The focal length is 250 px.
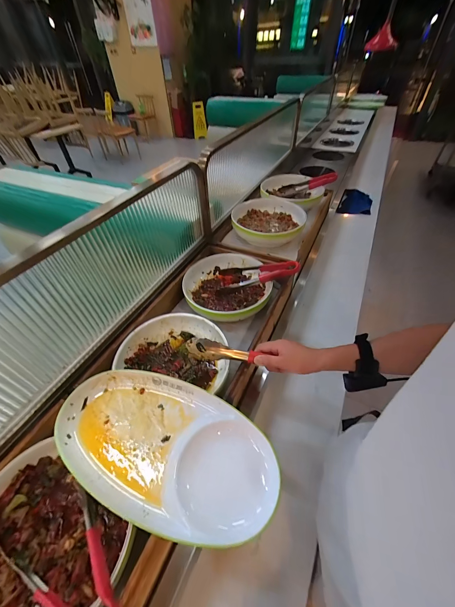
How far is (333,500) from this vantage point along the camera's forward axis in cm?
45.8

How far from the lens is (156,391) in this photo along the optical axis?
461mm

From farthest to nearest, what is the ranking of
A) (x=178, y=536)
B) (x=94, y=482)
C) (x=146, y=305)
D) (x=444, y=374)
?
(x=146, y=305) > (x=444, y=374) > (x=94, y=482) > (x=178, y=536)

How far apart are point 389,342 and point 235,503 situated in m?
0.356

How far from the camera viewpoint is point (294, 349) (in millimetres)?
476

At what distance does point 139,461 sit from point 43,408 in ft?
0.752

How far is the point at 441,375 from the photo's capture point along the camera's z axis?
1.341ft

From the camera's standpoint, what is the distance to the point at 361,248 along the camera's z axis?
1438mm

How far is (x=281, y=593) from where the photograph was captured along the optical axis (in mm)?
446

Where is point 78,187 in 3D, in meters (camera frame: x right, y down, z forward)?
(-0.609, -0.472, 1.018)

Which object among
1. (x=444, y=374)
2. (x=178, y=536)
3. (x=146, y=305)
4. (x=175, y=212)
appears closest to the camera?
(x=178, y=536)

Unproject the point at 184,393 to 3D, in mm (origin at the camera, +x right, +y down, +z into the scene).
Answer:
(-79, 166, 459)

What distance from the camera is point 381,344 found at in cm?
44.0

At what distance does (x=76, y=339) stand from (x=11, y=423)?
1.746 ft

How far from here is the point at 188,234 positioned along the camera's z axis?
860 mm

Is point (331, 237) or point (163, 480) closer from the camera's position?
point (163, 480)

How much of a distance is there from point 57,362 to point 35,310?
0.661 ft

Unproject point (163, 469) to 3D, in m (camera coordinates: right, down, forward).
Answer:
(-0.098, 0.253, 0.379)

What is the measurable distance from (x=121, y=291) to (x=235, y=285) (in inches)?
24.39

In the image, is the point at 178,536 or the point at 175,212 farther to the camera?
the point at 175,212

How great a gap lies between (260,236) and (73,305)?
0.694 meters

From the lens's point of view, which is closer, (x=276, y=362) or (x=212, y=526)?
(x=212, y=526)

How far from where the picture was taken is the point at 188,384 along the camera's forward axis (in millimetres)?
453
